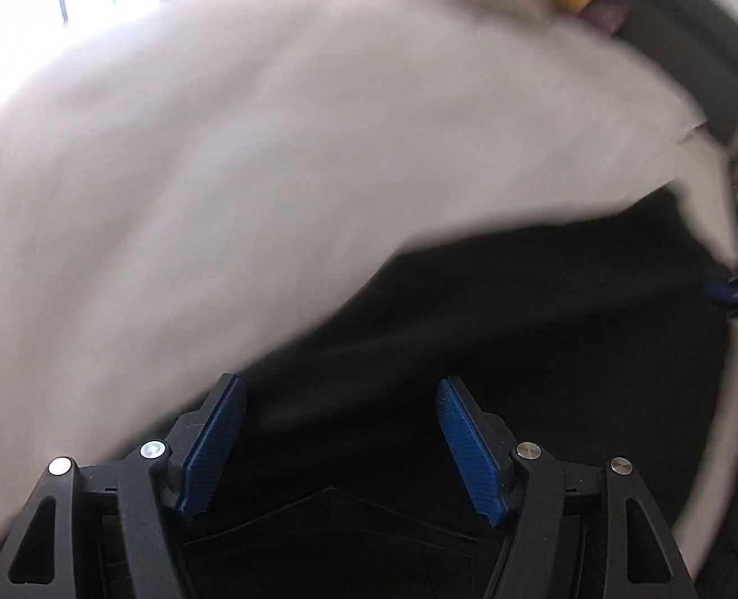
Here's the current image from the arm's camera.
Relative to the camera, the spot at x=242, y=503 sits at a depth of 0.101 m.
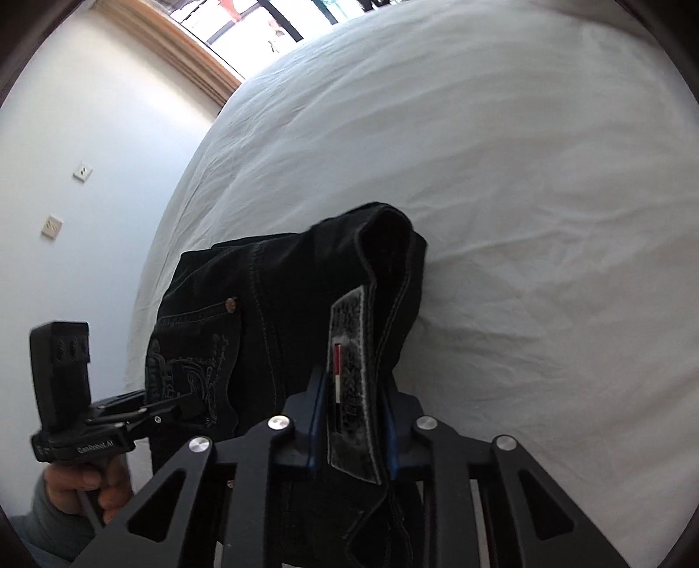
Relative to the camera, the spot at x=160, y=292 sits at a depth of 0.334 m.
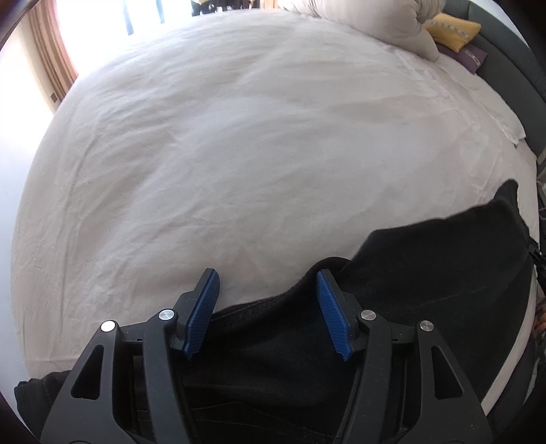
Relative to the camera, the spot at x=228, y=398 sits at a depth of 0.078 m.
